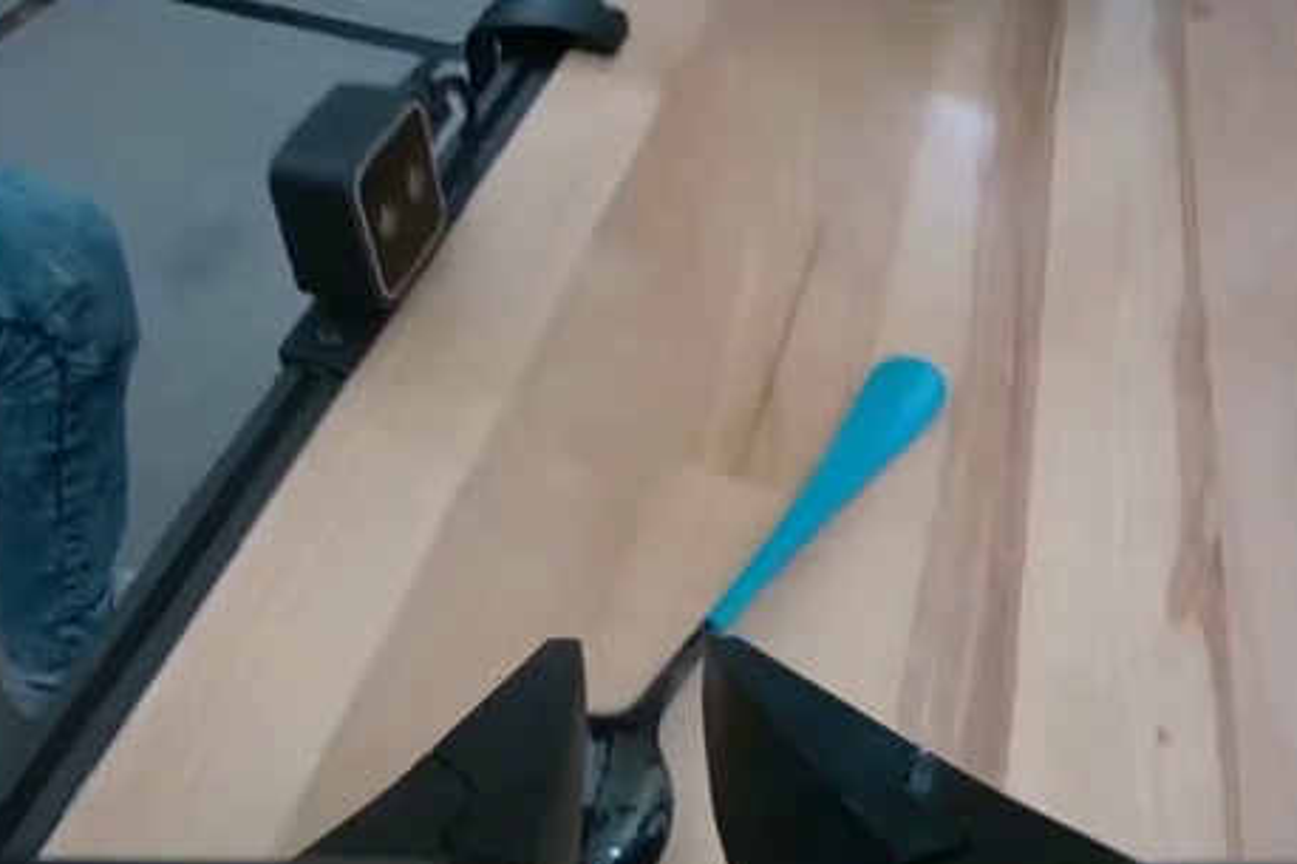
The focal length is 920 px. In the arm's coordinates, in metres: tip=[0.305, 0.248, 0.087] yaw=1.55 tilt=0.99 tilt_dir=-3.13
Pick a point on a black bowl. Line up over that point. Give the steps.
Black bowl: pixel (627, 808)
Spot straight below the gripper: (626, 849)
Offset right in the picture ≈ 0.000 m
Offset up in the picture ≈ 0.008 m
Picture right, in the arm's axes = (cos(yaw), sin(yaw)) = (cos(1.55), sin(1.55)) = (0.021, 1.000)
Picture up, in the arm's axes = (-sin(yaw), cos(yaw)) = (-1.000, 0.021)
Move = offset right × picture right + offset up × picture up = 0.000 × (0.021, 1.000) + 0.008 × (-1.000, 0.021) = (-0.008, 0.000) m
Goal = tip + move = (0.305, 0.248) + (-0.008, 0.000) = (0.297, 0.248) m
Distance to move = √((-0.008)² + 0.000²) = 0.008 m
Lined up to begin with (within 0.02 m)? 0.008 < 0.02, so yes
